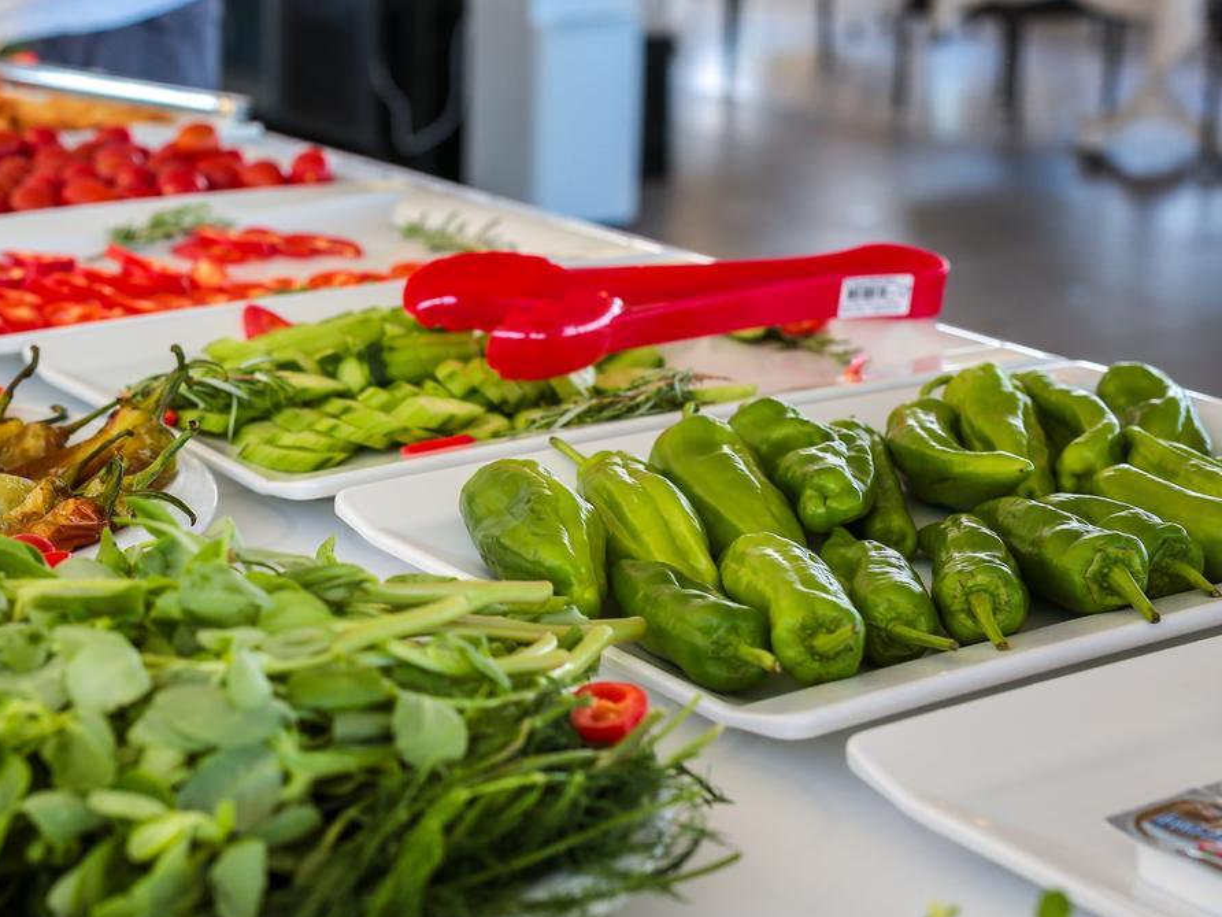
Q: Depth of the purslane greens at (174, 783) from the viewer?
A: 28 inches
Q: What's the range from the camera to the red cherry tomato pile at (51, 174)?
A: 57 inches
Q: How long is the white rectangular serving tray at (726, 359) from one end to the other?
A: 16 inches
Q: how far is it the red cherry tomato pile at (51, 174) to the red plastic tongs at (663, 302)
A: 19 inches
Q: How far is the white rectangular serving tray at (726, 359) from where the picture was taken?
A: 44 inches
